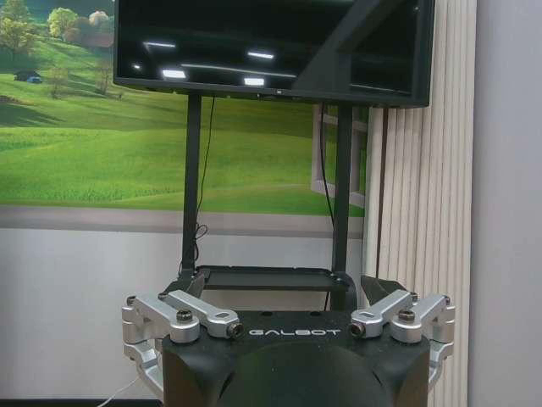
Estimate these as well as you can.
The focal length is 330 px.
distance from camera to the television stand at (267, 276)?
105.6 cm
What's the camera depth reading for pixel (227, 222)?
123.8 cm
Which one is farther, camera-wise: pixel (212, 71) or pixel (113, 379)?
pixel (113, 379)
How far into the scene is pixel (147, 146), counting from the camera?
121.2 cm
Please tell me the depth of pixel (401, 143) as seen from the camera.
112.5 cm
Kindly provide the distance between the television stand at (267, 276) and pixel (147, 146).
64.1 cm
